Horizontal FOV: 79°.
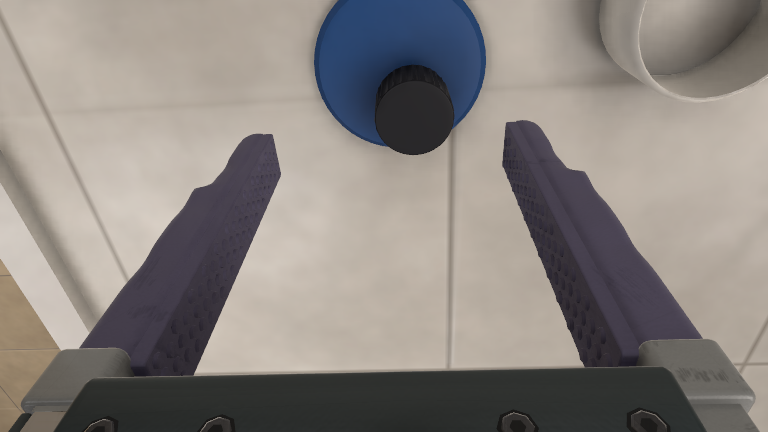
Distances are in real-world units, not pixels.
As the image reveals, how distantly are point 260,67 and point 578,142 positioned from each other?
0.236m

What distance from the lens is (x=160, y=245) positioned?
11.0cm

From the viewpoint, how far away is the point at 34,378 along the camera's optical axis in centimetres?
204.6

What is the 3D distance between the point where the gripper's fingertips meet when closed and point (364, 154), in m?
0.190

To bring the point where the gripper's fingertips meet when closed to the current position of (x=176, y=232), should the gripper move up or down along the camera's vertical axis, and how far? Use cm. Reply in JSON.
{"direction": "down", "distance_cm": 2.8}

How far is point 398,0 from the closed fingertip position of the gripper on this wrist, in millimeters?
162

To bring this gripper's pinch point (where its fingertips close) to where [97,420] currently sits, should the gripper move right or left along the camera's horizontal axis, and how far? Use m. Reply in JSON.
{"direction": "left", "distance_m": 0.039}

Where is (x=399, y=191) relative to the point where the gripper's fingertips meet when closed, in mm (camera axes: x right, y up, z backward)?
(11, -4, -205)

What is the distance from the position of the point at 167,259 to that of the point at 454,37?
24.8 centimetres

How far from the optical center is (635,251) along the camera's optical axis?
0.319 ft

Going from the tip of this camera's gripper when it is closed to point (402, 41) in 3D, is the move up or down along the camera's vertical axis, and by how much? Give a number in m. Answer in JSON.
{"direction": "up", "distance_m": 0.089}

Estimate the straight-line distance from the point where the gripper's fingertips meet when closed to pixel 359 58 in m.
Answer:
0.162

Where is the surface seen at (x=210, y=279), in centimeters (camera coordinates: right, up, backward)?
(-4.0, -1.5, -10.8)

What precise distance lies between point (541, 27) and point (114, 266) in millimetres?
406

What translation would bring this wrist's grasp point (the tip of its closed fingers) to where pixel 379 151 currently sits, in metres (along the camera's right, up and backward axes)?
(-0.005, 0.025, -0.186)

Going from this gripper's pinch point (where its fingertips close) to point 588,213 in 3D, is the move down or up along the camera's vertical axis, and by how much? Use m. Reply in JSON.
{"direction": "down", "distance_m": 0.023}

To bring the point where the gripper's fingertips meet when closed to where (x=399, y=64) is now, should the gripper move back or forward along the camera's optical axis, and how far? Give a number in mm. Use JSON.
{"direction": "forward", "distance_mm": 141}

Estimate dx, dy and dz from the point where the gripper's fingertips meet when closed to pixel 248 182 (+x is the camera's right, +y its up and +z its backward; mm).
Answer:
(-42, -14, 29)

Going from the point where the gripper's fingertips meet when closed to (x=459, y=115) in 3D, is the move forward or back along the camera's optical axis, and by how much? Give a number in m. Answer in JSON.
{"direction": "forward", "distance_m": 0.160}

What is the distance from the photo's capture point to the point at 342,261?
0.412 m
